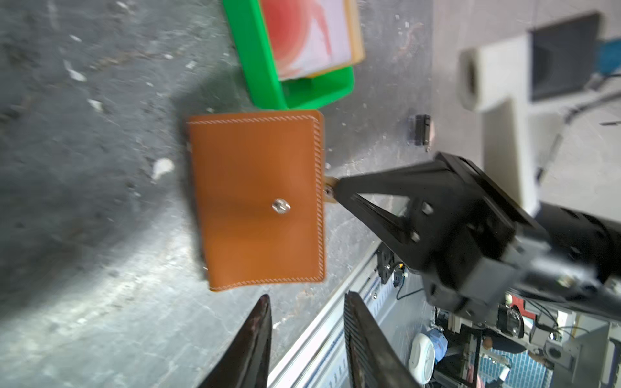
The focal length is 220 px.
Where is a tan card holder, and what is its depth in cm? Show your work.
Position in the image: (257, 154)
Edge pixels: (254, 112), (269, 282)
Size in pixels = √((269 - 254)² + (282 - 112)²) = 171 px
Physical size ≈ 10.0 cm
Distance = focal length × physical size / size in pixels = 220 × 10.0 / 171 = 12.9 cm
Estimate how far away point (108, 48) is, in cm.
10.6
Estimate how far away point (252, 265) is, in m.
0.14
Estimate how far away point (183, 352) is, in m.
0.14
